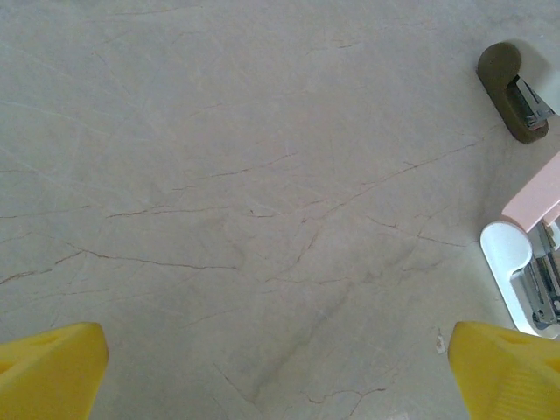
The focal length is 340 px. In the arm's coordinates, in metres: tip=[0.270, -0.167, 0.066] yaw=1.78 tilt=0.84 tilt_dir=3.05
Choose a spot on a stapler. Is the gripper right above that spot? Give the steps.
Stapler: at (518, 73)
Spot straight below the gripper: (237, 338)
Offset right in the image ≈ 0.164 m
Offset up in the image ≈ 0.150 m
Image right, in the arm's axes = (cos(yaw), sin(yaw)) = (cos(1.78), sin(1.78)) = (-0.208, 0.978)
Image up, in the arm's axes = (-sin(yaw), cos(yaw)) = (-0.978, -0.208)
Move = offset right × image right + offset up × image up = 0.164 × (-0.208, 0.978) + 0.150 × (-0.978, -0.208) = (-0.181, 0.129) m
New position = tip + move = (0.270, -0.167) + (-0.181, 0.129) = (0.089, -0.038) m
Distance to move = √((-0.181)² + 0.129²) = 0.222 m
Lined up (within 0.02 m)? 0.222 ≥ 0.02, so no
